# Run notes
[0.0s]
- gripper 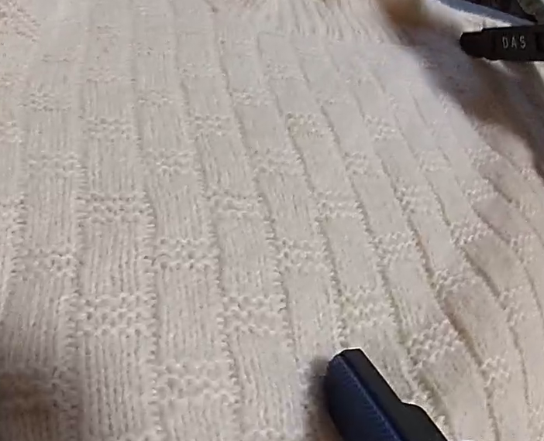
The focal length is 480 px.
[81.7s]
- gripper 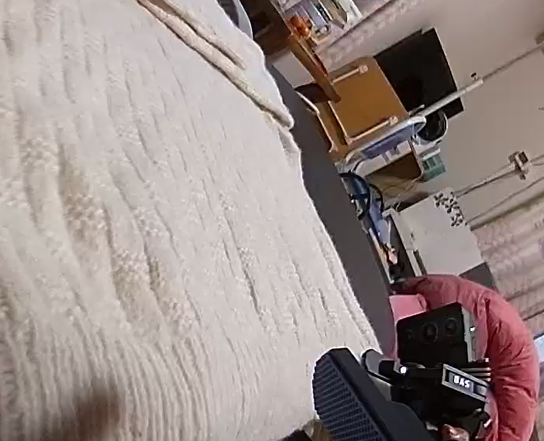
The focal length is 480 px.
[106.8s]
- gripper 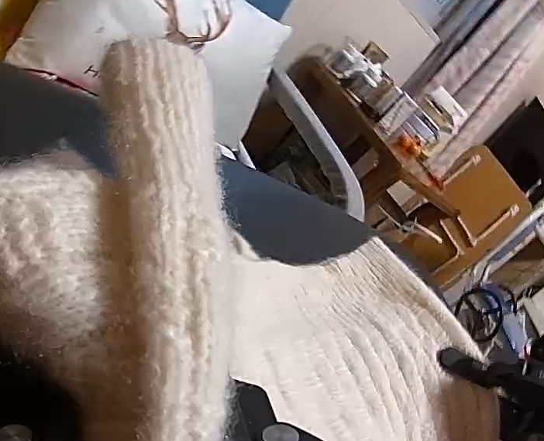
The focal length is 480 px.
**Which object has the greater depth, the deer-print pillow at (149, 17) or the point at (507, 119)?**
the point at (507, 119)

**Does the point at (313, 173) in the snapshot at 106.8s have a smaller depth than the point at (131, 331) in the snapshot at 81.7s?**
nope

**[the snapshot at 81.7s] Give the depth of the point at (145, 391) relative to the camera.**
139 mm

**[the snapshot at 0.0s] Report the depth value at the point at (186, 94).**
175 mm

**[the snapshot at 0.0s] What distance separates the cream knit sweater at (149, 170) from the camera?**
145 mm

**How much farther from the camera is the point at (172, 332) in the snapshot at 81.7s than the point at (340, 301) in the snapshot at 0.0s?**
32 mm

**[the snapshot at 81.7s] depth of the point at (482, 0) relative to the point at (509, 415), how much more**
552 mm

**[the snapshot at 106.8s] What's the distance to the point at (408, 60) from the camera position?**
1655 mm

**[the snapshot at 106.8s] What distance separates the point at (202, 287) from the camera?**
103 mm

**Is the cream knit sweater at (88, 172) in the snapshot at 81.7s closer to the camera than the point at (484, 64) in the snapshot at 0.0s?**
yep

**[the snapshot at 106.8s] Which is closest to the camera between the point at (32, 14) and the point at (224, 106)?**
the point at (32, 14)

